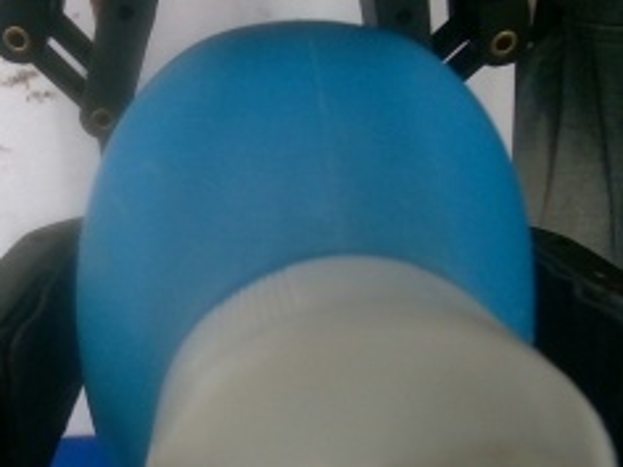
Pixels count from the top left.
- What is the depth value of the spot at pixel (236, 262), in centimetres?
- The spot at pixel (236, 262) appears at a camera distance of 6.8 cm.
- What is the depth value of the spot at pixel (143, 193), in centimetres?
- The spot at pixel (143, 193) appears at a camera distance of 7.3 cm.
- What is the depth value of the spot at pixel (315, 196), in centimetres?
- The spot at pixel (315, 196) appears at a camera distance of 7.1 cm.
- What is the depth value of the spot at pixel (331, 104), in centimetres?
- The spot at pixel (331, 104) appears at a camera distance of 7.7 cm.
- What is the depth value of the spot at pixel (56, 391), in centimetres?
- The spot at pixel (56, 391) appears at a camera distance of 8.2 cm.
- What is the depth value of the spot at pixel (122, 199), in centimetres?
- The spot at pixel (122, 199) appears at a camera distance of 7.5 cm.
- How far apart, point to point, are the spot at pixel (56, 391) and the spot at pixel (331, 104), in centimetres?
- The distance separating the spot at pixel (56, 391) and the spot at pixel (331, 104) is roughly 5.8 cm.
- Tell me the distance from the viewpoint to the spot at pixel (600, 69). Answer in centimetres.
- Measured from the camera, the spot at pixel (600, 69) is 42.5 cm away.
